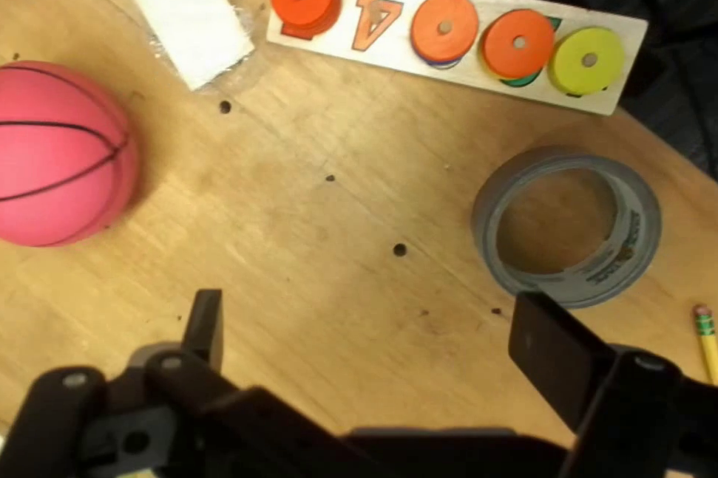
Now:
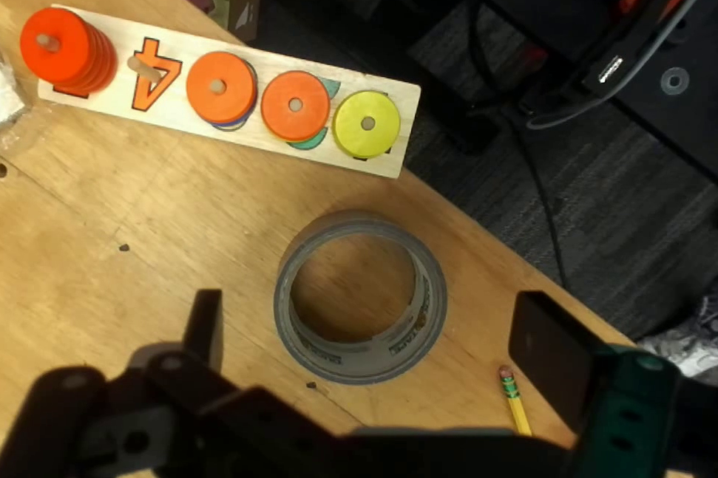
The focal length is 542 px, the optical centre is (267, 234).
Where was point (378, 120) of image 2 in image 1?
[601, 57]
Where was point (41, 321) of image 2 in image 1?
[252, 241]
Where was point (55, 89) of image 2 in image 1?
[282, 32]
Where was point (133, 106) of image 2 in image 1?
[353, 46]
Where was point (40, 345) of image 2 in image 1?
[250, 261]
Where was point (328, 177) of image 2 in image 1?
[536, 114]
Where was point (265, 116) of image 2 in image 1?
[486, 54]
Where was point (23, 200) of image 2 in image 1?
[243, 134]
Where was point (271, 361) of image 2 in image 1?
[459, 287]
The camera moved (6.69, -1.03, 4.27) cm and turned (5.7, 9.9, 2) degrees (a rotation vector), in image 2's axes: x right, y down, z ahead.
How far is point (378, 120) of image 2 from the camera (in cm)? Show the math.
In image 1: (601, 57)
Lens distortion: small
Without the rotation = (601, 57) rotated by (-5.7, -9.9, -2) degrees = (472, 118)
Shift in x = 472 − 378 = 94 px
Pixels from centre = 472 − 267 = 205 px
Depth = (focal length × move right − pixels from centre × move ahead) ÷ shift = (542 × 6.69 − 205 × 4.27) ÷ 94 = (3625.98 − 875.35) ÷ 94 = 2750.63 ÷ 94 = 29.3 cm
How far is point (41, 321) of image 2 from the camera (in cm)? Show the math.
In image 1: (252, 241)
Lens distortion: small
Without the rotation = (252, 241) rotated by (-5.7, -9.9, -2) degrees = (158, 298)
Shift in x = 158 − 41 = 117 px
Pixels from centre = 158 − 267 = -109 px
Depth = (focal length × move right − pixels from centre × move ahead) ÷ shift = (542 × 6.69 − (-109) × 4.27) ÷ 117 = (3625.98 − (-465.43)) ÷ 117 = 4091.41 ÷ 117 = 35.0 cm
